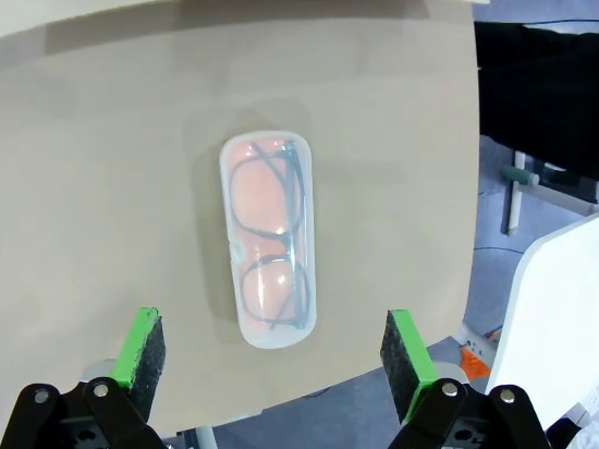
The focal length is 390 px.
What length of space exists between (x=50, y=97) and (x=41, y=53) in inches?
1.17

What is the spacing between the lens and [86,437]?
0.083 m

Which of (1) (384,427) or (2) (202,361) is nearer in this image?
(2) (202,361)

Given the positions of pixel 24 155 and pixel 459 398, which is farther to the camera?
pixel 24 155

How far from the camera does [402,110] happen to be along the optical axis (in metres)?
0.299

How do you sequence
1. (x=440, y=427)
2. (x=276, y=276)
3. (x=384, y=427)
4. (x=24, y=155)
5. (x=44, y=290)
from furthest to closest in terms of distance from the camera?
(x=384, y=427)
(x=276, y=276)
(x=44, y=290)
(x=24, y=155)
(x=440, y=427)

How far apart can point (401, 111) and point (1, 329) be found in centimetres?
36.1

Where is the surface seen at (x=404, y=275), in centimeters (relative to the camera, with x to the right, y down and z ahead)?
(9.8, 4.7, 35.6)

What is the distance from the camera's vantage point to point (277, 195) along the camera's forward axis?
0.284 meters

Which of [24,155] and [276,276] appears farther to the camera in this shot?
[276,276]

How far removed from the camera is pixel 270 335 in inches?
12.75

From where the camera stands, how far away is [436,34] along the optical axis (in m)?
0.288

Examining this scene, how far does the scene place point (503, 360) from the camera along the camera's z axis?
504 mm

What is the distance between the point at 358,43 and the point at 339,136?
0.238ft

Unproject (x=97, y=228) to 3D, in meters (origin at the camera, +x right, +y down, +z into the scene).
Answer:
(-0.137, 0.003, 0.244)

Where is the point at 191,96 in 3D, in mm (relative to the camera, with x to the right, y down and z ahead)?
(-70, -83, 240)

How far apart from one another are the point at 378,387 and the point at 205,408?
1521 mm

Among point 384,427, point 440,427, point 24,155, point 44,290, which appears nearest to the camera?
point 440,427

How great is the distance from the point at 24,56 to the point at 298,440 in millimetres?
1793

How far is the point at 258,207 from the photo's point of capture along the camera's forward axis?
28.2 centimetres

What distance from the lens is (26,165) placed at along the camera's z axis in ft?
0.695

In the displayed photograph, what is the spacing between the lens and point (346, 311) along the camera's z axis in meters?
0.345

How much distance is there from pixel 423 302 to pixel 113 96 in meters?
0.330
